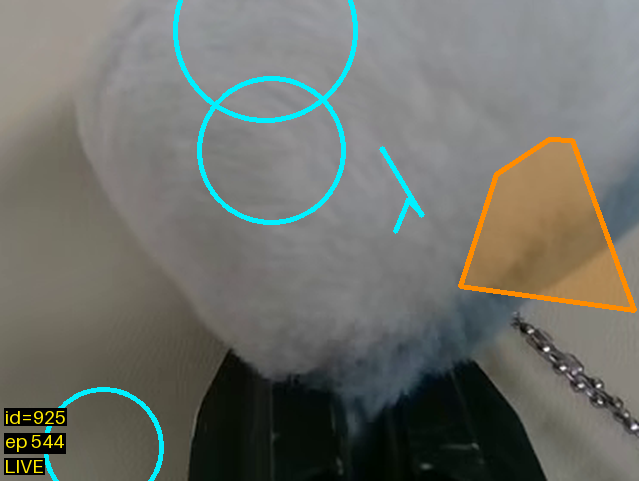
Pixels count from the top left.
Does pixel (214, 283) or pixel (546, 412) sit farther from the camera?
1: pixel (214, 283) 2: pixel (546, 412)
2
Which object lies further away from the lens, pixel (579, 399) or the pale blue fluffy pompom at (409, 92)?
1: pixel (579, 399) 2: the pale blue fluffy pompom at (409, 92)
1
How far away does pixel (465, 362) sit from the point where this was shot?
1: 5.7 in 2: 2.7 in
2
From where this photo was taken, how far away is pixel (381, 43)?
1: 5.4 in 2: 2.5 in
2
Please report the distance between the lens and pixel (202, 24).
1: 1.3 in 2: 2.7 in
2
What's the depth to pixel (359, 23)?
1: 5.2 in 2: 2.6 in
2
